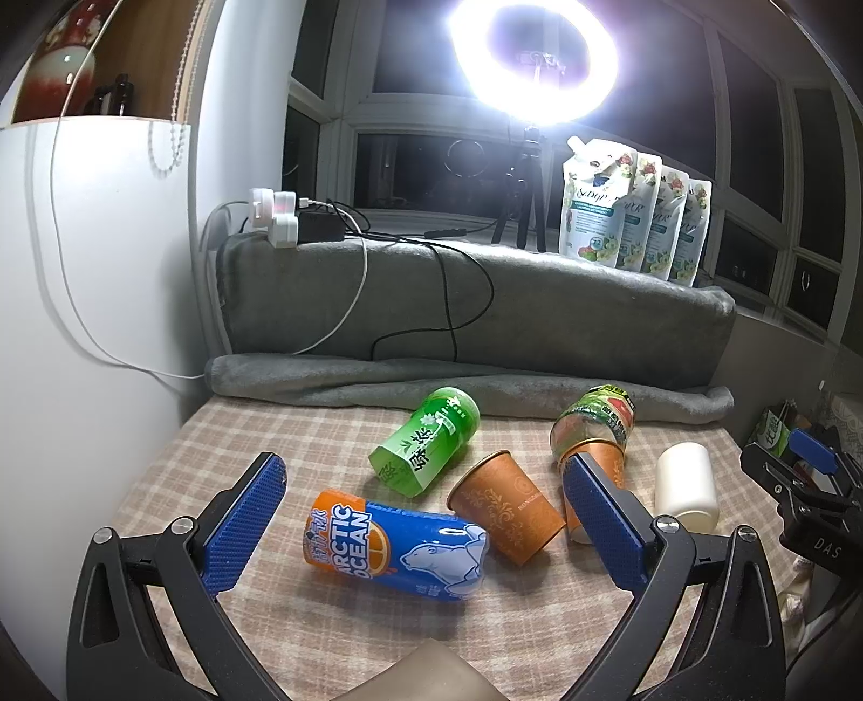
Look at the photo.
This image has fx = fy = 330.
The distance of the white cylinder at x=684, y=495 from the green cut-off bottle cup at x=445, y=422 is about 24.2 centimetres.
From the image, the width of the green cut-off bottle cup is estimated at 5.2 centimetres.
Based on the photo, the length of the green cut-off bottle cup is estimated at 12.0 centimetres.
